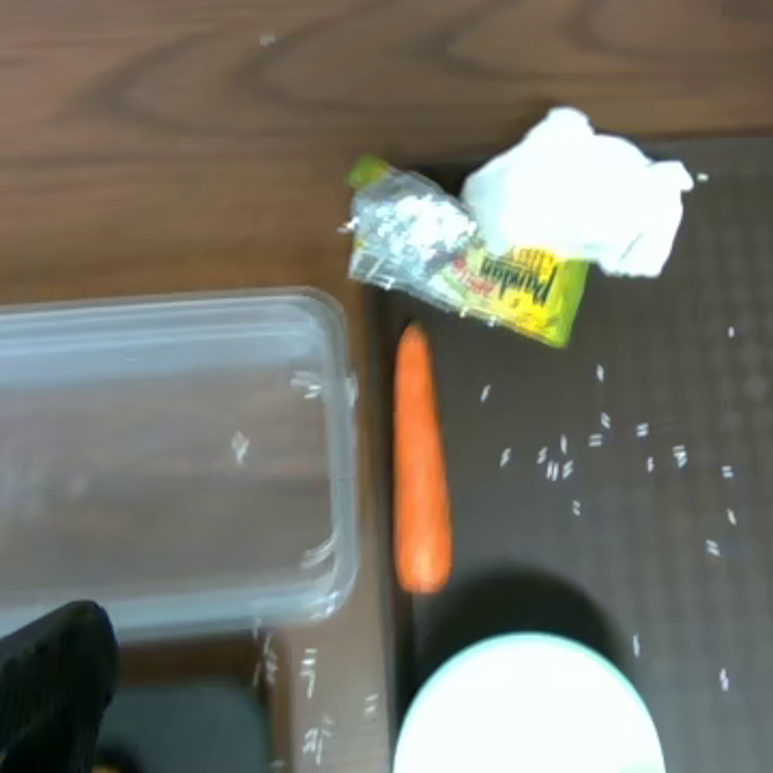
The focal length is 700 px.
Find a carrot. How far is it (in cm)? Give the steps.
Pixel: (419, 464)
Edge pixels: (424, 333), (424, 591)
Size in the image = 591 − 333 = 258 px
True size ≈ 13.3 cm
Depth = focal length × true size / size in the image = 700 × 13.3 / 258 = 36.1 cm
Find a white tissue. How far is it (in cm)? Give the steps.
Pixel: (572, 196)
Edge pixels: (485, 163), (677, 227)
Size in the image = √((677 − 485)² + (227 − 163)²) = 202 px
True size ≈ 10.9 cm
Depth = focal length × true size / size in the image = 700 × 10.9 / 202 = 37.8 cm
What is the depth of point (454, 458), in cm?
37.4
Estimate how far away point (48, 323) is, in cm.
29.5
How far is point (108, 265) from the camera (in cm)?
39.7
